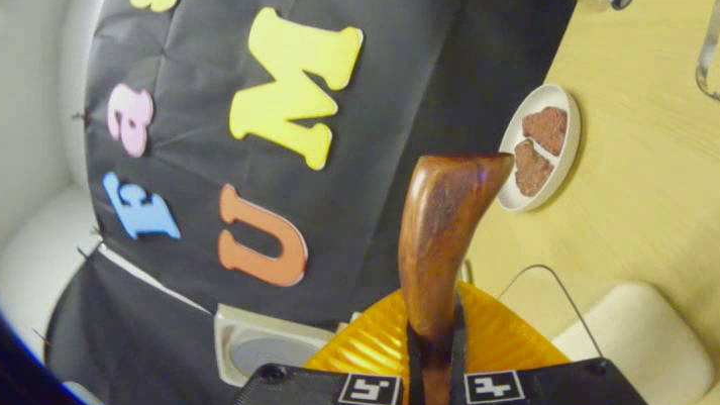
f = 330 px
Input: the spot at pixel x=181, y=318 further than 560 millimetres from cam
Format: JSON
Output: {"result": true}
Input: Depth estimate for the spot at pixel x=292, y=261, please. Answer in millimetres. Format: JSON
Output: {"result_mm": 887}
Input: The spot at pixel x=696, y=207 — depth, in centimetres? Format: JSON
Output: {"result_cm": 13.5}
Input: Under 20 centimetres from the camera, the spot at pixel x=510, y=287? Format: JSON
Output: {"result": false}
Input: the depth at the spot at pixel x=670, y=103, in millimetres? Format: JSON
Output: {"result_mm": 172}
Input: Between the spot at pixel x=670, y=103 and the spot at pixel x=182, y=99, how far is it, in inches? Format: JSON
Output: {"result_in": 39.4}
